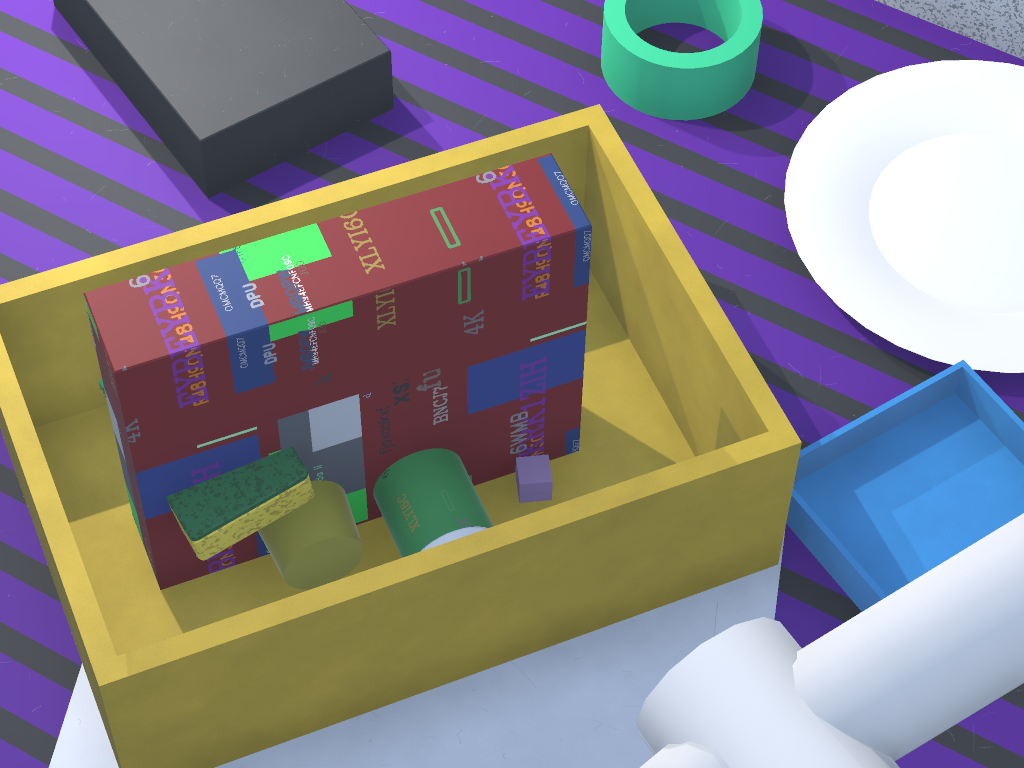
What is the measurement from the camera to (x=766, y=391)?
48.36 inches

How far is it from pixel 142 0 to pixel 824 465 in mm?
533

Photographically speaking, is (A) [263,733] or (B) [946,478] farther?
(B) [946,478]

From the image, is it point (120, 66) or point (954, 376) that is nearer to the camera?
point (954, 376)

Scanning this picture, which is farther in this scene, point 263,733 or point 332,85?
point 332,85

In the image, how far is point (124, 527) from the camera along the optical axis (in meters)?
1.312

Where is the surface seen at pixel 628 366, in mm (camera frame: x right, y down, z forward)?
(70, -10, 1384)

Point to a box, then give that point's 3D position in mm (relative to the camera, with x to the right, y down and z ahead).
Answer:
(353, 349), at (-81, -18, 1185)

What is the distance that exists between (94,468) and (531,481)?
0.830 ft

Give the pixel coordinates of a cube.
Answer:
(534,478)

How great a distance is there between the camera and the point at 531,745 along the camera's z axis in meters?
1.236

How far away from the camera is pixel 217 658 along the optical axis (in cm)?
114.3

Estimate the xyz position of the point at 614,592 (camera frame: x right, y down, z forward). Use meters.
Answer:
(0.055, 0.113, 1.254)

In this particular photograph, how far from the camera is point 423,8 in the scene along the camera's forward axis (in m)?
1.567

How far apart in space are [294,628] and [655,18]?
58.3 cm

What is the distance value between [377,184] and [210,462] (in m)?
0.201

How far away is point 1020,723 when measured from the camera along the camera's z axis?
1249mm

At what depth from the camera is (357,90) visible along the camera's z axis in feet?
4.841

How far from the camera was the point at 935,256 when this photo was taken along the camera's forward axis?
4.714ft
